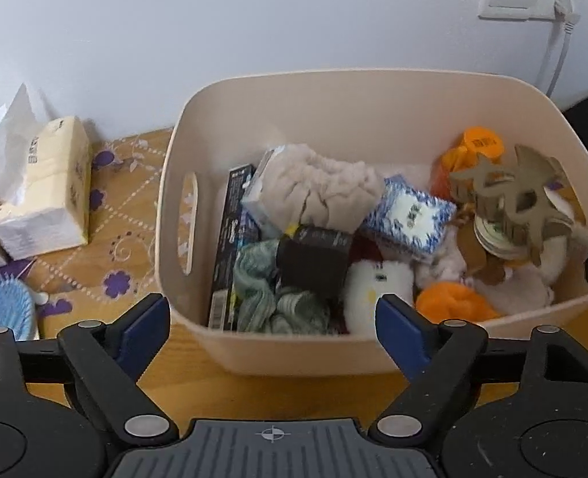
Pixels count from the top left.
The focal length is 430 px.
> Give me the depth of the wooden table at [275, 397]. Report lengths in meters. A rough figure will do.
0.30 meters
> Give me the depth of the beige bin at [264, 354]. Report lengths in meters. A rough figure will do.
0.24 meters
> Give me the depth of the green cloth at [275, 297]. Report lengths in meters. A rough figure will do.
0.28 meters
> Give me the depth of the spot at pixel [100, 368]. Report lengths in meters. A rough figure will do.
0.08 meters
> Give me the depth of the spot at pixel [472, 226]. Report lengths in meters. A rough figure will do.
0.30 meters
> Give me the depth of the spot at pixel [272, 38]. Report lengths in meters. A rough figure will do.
0.40 meters
